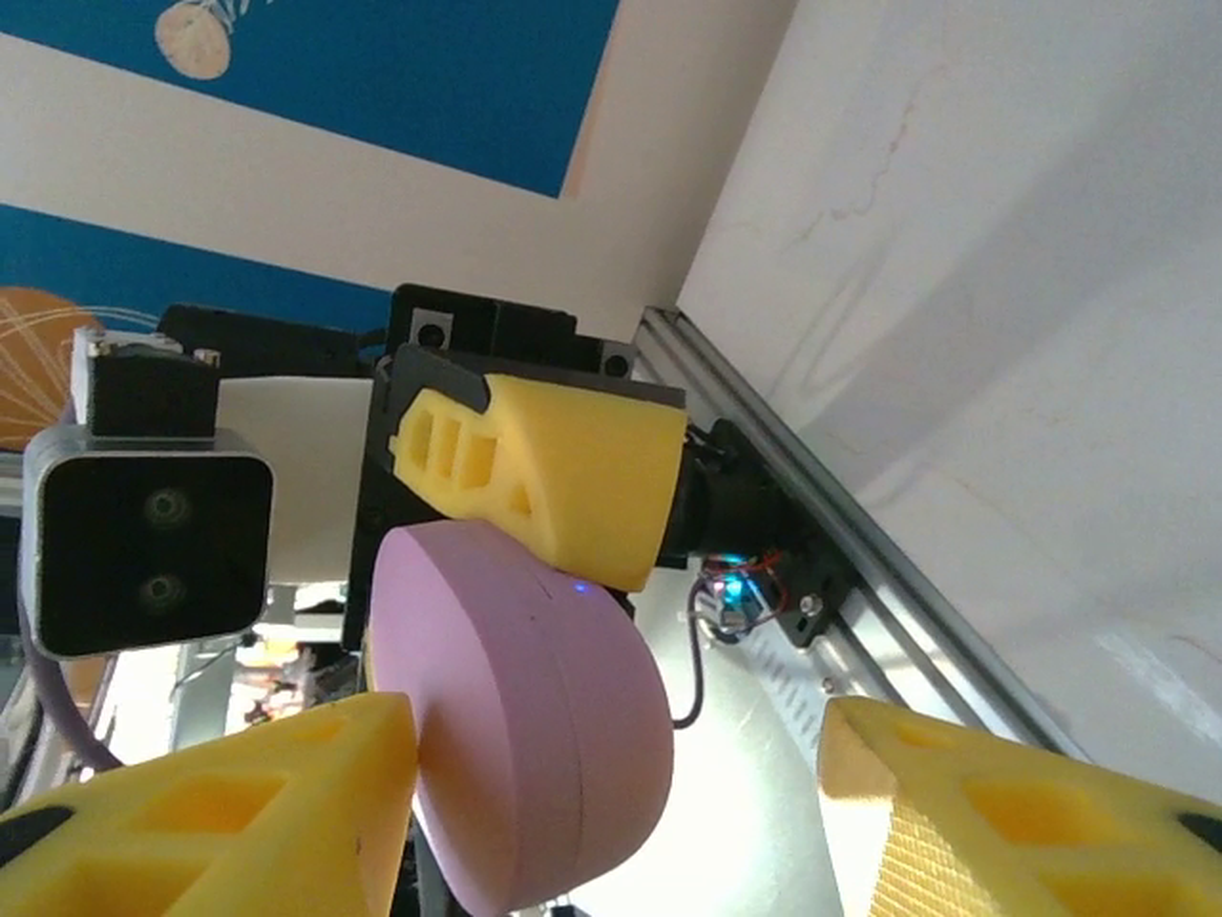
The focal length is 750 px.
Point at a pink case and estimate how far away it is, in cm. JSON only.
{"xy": [527, 677], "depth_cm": 8.6}
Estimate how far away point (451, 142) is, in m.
0.644
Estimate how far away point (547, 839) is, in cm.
8.4
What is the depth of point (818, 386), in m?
0.519
